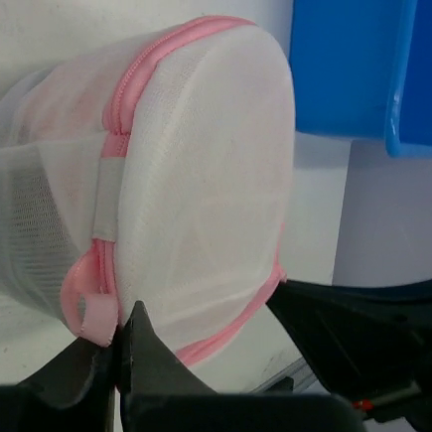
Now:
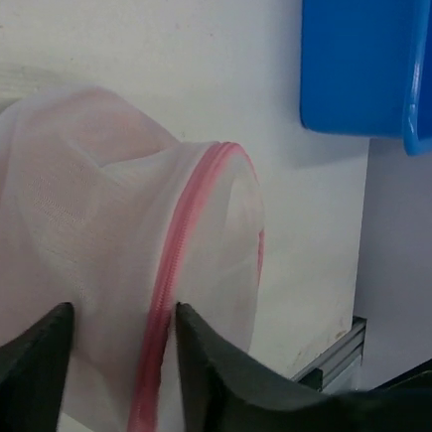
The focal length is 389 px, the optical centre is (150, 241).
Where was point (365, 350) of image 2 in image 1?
hidden
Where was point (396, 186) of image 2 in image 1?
[374, 201]
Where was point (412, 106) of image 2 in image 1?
[395, 108]
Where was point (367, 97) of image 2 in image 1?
[353, 98]
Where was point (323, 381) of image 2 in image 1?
[293, 391]
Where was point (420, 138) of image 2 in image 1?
[401, 141]
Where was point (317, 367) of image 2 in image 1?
[288, 376]
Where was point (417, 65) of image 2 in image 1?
[402, 67]
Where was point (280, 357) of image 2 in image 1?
[252, 359]
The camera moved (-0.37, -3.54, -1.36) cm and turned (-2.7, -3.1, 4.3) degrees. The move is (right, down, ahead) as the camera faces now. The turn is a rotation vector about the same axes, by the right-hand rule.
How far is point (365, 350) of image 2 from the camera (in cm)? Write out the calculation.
In image 1: hidden, so can't triangulate
Depth ~ 74.5 cm
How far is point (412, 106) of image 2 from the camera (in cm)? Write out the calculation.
In image 1: (395, 108)
Lens distortion: too large to triangulate
Depth ~ 35.8 cm
